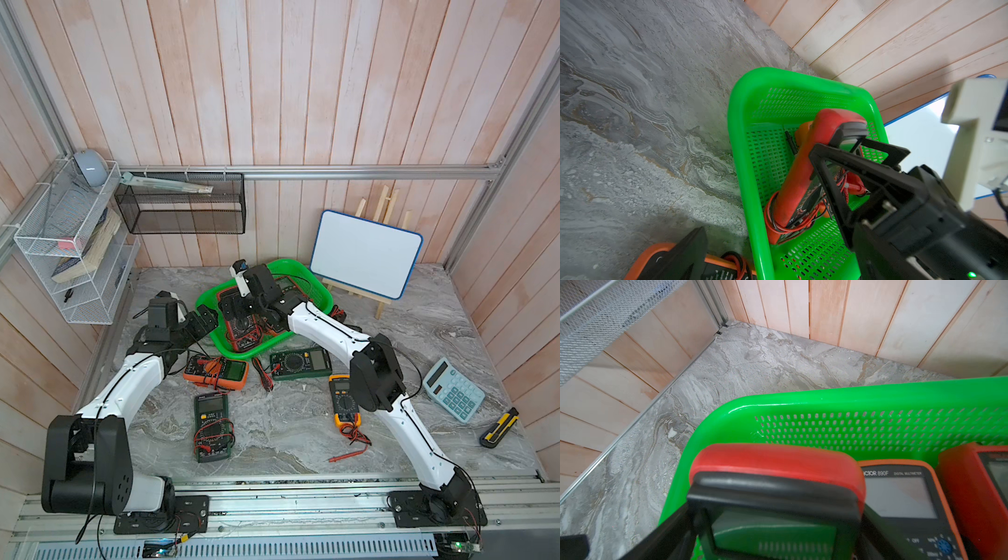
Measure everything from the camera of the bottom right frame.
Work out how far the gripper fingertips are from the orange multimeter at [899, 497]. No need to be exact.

around 120 millimetres

